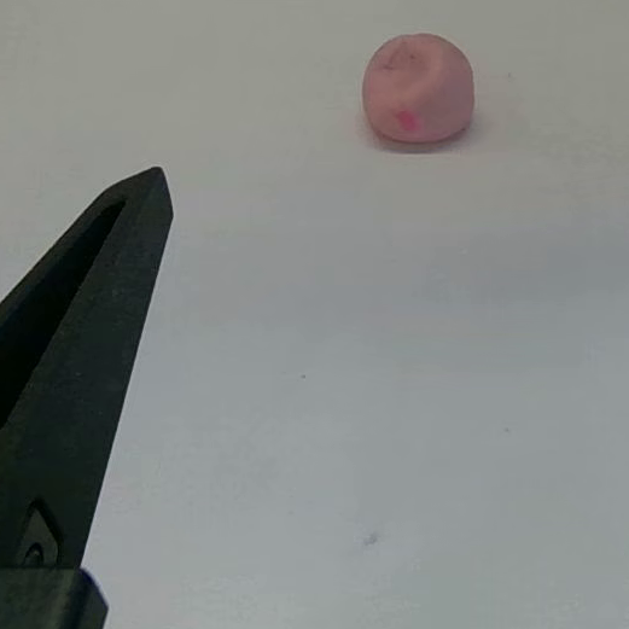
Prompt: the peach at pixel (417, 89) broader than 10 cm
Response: No

